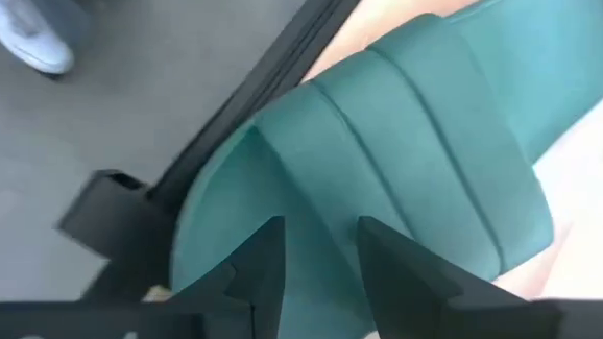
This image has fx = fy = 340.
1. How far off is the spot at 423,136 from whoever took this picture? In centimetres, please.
Approx. 12.2 cm.
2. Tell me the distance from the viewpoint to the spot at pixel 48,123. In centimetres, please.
Approx. 56.0 cm.
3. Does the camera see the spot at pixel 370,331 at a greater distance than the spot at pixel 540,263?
No.
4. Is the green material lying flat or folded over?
It is folded over on itself.
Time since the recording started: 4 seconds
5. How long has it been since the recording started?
4 seconds
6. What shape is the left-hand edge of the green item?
It is curved in a rounded loop.
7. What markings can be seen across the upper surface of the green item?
It has dark, roughly parallel lines or creases running across it.
